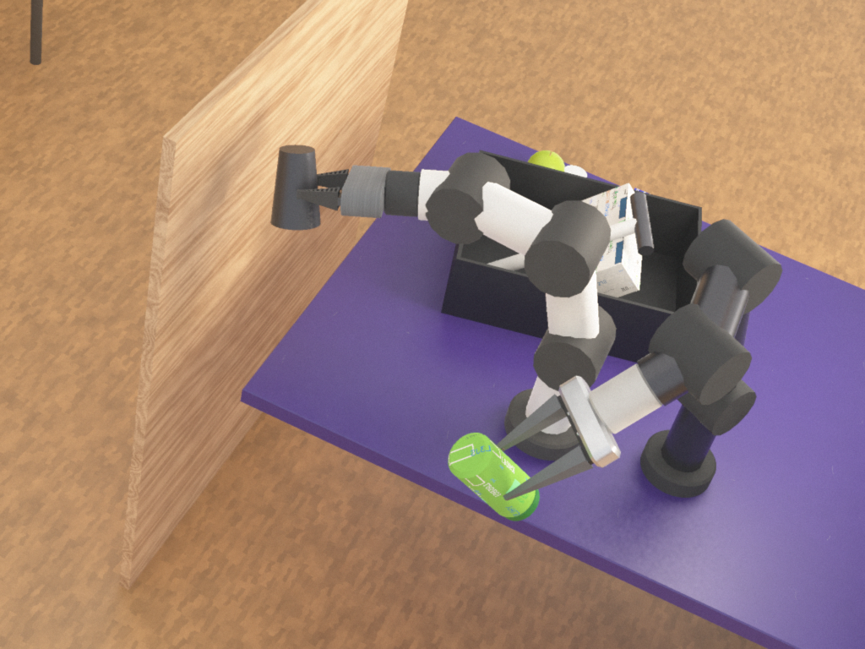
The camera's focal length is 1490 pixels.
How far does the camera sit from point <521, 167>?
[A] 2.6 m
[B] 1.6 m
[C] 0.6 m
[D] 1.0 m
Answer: A
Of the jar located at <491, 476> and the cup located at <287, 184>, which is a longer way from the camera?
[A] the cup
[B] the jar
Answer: A
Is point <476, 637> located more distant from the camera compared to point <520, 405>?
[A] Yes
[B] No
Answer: A
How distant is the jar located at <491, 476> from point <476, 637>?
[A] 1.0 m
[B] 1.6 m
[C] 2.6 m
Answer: A
